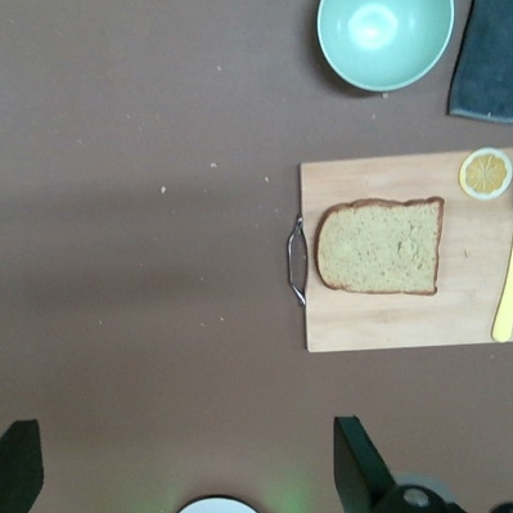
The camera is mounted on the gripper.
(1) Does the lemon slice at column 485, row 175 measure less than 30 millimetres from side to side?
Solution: No
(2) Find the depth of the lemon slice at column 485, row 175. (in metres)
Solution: 0.558 metres
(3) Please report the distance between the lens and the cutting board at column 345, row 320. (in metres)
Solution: 0.612 metres
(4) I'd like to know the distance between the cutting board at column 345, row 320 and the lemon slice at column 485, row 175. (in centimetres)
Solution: 23.1 centimetres
